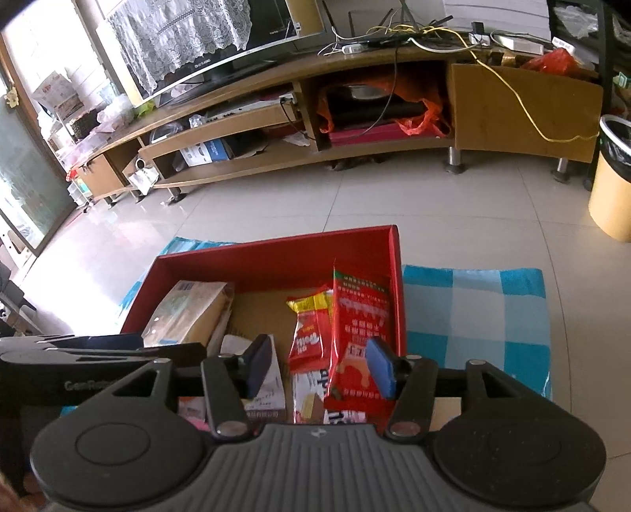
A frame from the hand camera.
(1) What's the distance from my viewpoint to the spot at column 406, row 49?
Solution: 54.1 centimeters
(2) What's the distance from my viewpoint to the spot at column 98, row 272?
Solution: 106.2 centimeters
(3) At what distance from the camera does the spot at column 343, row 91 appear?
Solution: 72.5 centimeters
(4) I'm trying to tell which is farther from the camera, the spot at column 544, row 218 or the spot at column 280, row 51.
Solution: the spot at column 280, row 51
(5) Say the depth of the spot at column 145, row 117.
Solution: 108.6 centimeters
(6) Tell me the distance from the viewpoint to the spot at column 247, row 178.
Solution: 109.3 centimeters
